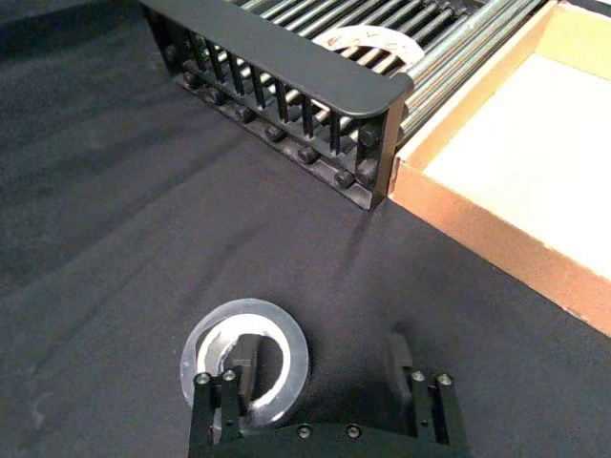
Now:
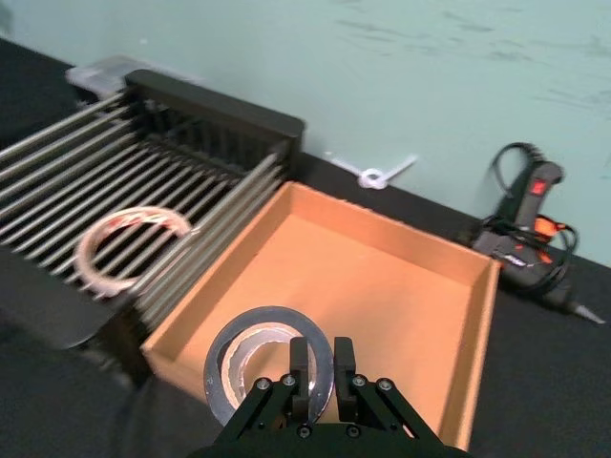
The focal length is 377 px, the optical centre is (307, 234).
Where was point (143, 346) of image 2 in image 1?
[400, 155]
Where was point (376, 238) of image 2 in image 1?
out of view
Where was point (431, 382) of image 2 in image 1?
out of view
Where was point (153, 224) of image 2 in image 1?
[371, 48]
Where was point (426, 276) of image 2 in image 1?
out of view
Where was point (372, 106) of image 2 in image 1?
out of view
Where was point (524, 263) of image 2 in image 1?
out of view
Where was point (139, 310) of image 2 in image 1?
[405, 107]
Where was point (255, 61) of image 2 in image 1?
out of view
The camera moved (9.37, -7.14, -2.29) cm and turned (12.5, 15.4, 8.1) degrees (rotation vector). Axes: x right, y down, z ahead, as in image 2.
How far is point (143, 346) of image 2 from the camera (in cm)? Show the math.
Same point in image 1: (400, 155)
Lens distortion: small
With the camera's turn undone = (400, 155) rotated by (-12.5, -15.4, -8.1) degrees = (290, 235)
Parallax in x = 290 − 143 = 147 px
Pixels from centre = 290 − 307 = -17 px
Depth = (focal length × move right − pixels from centre × move ahead) / parallax = (377 × 9.37 − (-17) × (-2.29)) / 147 = (3532.49 − 38.93) / 147 = 3493.56 / 147 = 23.8 cm
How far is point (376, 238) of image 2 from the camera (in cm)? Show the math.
Same point in image 1: out of view, so can't triangulate
Estimated depth ≈ 35.6 cm
